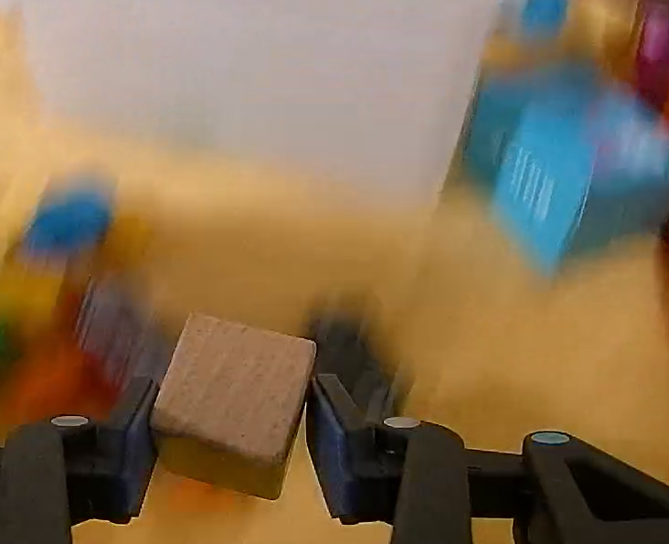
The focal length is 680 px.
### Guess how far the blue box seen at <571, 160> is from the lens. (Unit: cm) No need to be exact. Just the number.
32

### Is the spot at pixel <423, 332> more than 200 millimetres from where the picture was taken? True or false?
true

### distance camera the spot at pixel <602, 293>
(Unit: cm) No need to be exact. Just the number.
33

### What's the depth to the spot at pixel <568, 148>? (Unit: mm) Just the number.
322

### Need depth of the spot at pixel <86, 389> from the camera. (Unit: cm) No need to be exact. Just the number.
23

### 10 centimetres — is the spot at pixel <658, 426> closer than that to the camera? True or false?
false

